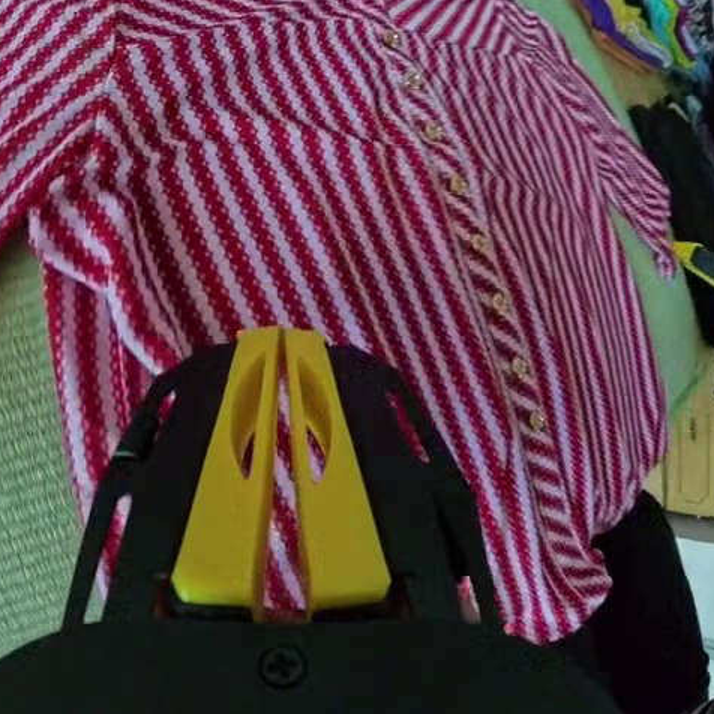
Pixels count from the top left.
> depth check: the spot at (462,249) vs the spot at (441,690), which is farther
spot at (462,249)
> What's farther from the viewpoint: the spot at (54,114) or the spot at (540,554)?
spot at (540,554)
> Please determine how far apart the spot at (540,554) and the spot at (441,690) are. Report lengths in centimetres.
28.3
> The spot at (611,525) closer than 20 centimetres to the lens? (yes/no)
no
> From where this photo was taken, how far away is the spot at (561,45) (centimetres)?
40.4
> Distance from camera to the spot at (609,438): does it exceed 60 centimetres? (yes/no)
no
